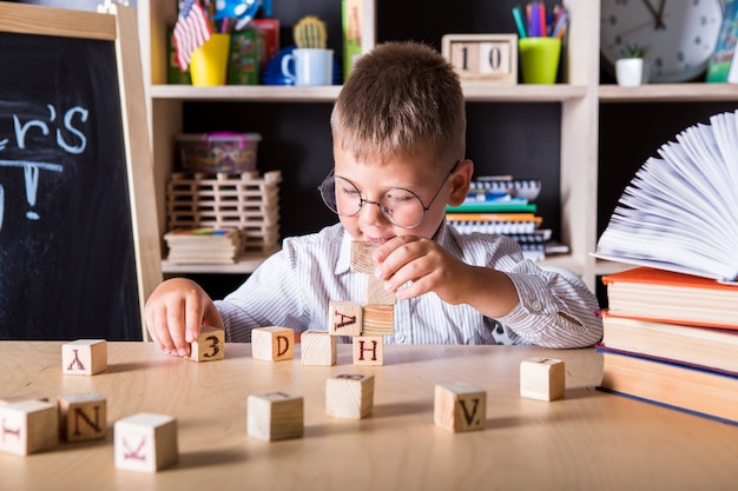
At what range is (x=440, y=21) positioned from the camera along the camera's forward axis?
8.77 ft

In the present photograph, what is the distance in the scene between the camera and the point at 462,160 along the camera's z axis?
1.53 metres

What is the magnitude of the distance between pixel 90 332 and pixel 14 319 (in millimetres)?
145

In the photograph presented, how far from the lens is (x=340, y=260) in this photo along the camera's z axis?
162 centimetres

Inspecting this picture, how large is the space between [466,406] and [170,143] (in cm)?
196

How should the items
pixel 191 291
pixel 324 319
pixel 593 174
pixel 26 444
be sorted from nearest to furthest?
pixel 26 444, pixel 191 291, pixel 324 319, pixel 593 174

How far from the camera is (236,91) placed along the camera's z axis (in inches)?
94.0

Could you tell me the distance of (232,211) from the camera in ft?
8.15

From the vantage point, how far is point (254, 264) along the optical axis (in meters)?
2.38

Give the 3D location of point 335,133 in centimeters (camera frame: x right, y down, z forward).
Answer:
(-6, -19, 147)

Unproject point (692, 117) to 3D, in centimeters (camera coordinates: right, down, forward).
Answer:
(105, -42, 274)

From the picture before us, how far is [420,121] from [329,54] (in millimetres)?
1067

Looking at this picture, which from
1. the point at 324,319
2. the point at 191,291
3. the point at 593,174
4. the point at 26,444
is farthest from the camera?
the point at 593,174

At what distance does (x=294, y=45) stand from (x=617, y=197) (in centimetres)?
114

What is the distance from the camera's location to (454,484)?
66 cm

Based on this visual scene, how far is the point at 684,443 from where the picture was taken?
2.51 ft

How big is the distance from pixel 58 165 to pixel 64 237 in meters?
0.15

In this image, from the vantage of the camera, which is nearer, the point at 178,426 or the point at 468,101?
the point at 178,426

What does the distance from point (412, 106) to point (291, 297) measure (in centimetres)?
44

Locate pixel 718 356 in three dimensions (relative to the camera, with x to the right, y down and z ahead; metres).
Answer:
(0.34, 0.11, 0.83)

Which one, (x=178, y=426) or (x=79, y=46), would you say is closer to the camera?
(x=178, y=426)

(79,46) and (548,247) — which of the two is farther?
(548,247)

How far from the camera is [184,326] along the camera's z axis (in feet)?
3.73
